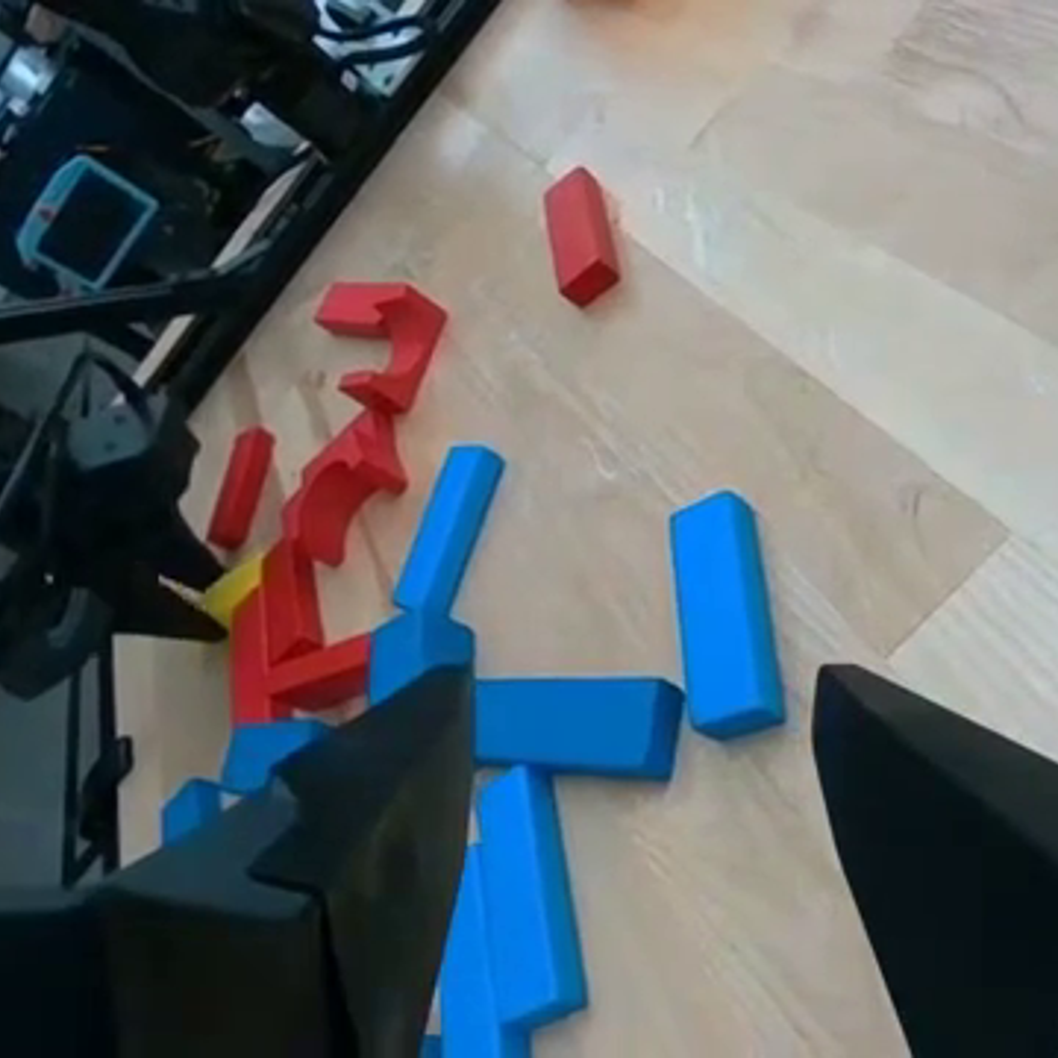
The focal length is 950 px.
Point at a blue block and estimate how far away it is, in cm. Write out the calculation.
Pixel: (724, 618)
Opposite edges: (680, 620), (767, 609)
Span in pixels = √((767 − 680)² + (620 − 609)²) = 88 px
Real span ≈ 2.7 cm
Depth = focal length × real span / span in pixels = 950 × 2.7 / 88 = 29.1 cm
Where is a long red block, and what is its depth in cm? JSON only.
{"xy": [318, 677], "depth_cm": 40.8}
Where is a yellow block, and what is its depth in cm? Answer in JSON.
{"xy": [236, 586], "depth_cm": 51.3}
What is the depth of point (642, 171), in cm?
44.2
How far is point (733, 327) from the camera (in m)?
0.35
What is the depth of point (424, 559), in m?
0.40
